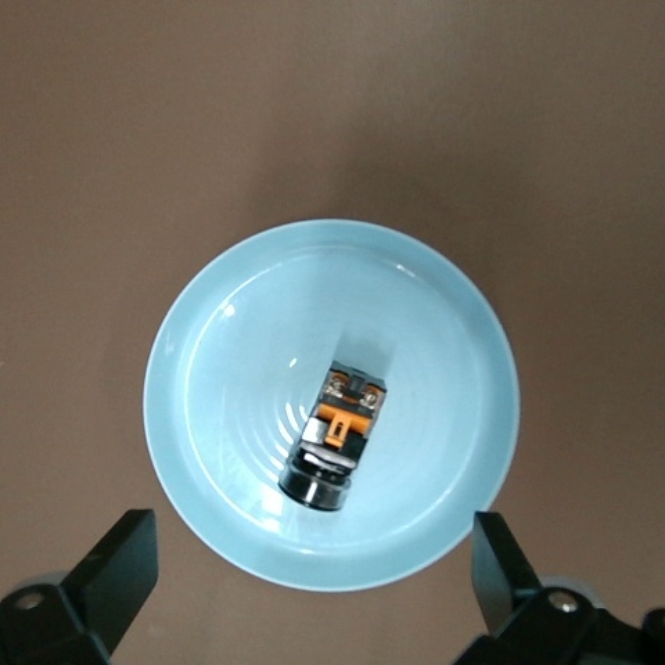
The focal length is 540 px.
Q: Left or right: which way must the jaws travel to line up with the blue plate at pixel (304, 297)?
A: Left.
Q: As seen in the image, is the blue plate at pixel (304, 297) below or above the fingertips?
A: Above.
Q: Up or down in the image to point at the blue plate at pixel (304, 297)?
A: Up.
